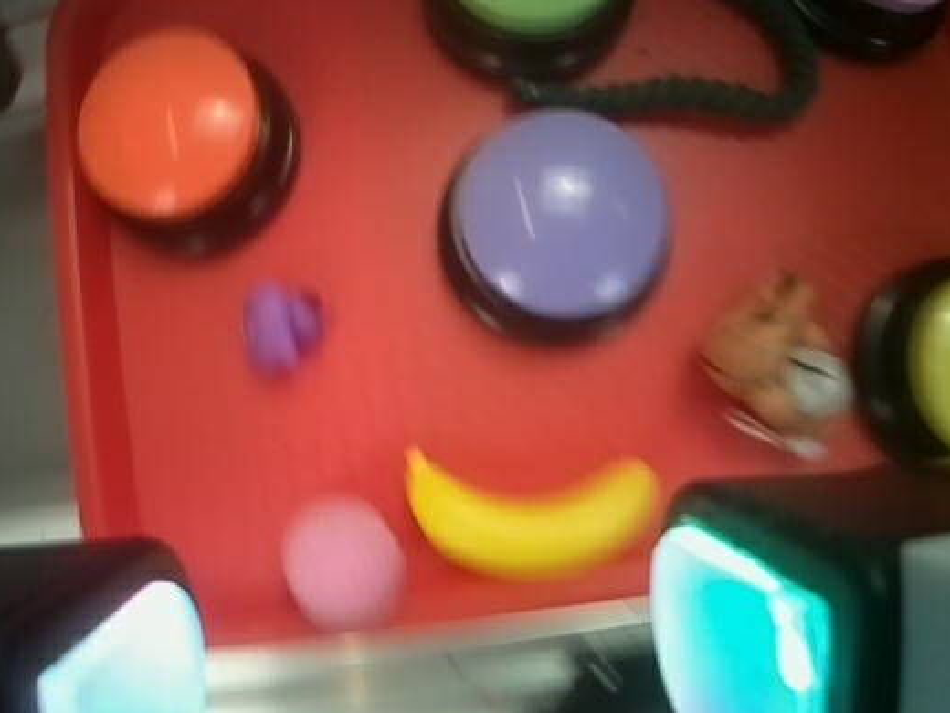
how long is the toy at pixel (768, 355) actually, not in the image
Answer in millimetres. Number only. 63
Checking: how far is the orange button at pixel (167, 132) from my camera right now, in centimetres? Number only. 21.7
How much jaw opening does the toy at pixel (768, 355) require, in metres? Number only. 0.036
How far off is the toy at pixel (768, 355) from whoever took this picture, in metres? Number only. 0.204
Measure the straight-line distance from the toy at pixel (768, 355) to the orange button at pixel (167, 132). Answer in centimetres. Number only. 22.9
